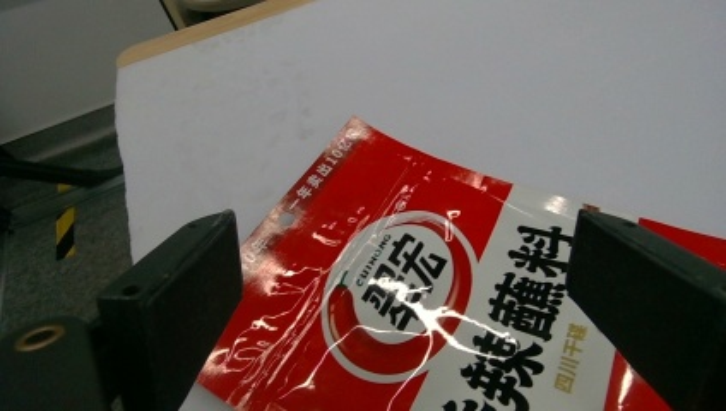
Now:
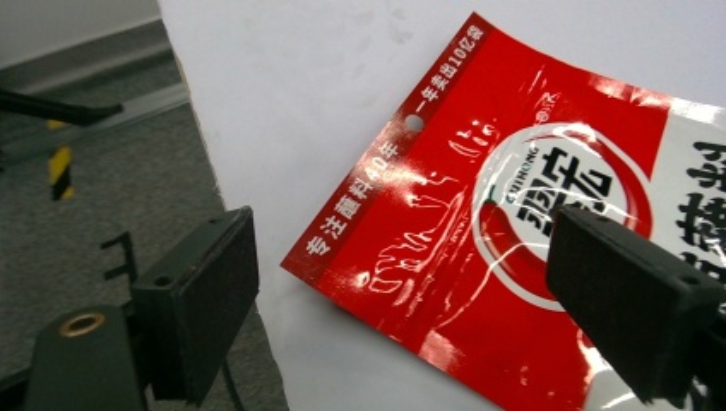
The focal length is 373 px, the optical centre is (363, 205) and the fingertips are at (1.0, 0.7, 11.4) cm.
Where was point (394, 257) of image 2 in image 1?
[249, 340]
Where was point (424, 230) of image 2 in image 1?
[278, 314]
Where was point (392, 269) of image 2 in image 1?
[246, 351]
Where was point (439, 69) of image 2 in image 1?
[316, 169]
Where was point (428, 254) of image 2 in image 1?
[279, 336]
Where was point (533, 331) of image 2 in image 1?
[356, 403]
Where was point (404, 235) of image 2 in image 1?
[261, 319]
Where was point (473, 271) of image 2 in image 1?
[315, 350]
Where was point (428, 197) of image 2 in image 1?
[287, 284]
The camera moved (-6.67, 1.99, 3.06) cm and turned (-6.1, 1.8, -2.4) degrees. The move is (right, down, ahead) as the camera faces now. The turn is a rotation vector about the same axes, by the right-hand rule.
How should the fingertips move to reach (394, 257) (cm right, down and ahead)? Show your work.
In image 1: (249, 340)
Lens distortion: small
Corrected for the turn = (249, 340) rotated by (6.1, -1.8, 2.4) degrees = (235, 293)
Disparity in x = 235 - 394 = -159 px
Pixels from centre = 235 - 363 = -128 px
Depth = (focal length * move right - pixels from centre * move ahead) / disparity = (373 * (-6.67) - (-128) * 3.06) / (-159) = (-2487.91 - (-391.68)) / (-159) = -2096.23 / (-159) = 13.2 cm
Right of the camera = (x - centre x) * depth / focal length = (394 - 363) * 13.2 / 373 = 1.1 cm
Down from the camera = (y - centre y) * depth / focal length = (257 - 205) * 13.2 / 373 = 1.8 cm
Offset = (right, down, depth) - fingertips = (1.1, 1.8, 13.2) - (1.0, 0.7, 11.4) = (0.1, 1.1, 1.8) cm
Between the fingers? maybe
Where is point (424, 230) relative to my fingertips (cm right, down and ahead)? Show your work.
In image 1: (278, 314)
Lens distortion: small
Corrected for the turn = (278, 314) rotated by (6.1, -1.8, 2.4) degrees = (264, 269)
Disparity in x = 264 - 424 = -160 px
Pixels from centre = 264 - 363 = -99 px
Depth = (focal length * move right - pixels from centre * move ahead) / disparity = (373 * (-6.67) - (-99) * 3.06) / (-160) = (-2487.91 - (-302.94)) / (-160) = -2184.97 / (-160) = 13.7 cm
Right of the camera = (x - centre x) * depth / focal length = (424 - 363) * 13.7 / 373 = 2.2 cm
Down from the camera = (y - centre y) * depth / focal length = (230 - 205) * 13.7 / 373 = 0.9 cm
Offset = (right, down, depth) - fingertips = (2.2, 0.9, 13.7) - (1.0, 0.7, 11.4) = (1.2, 0.2, 2.3) cm
Between the fingers? no
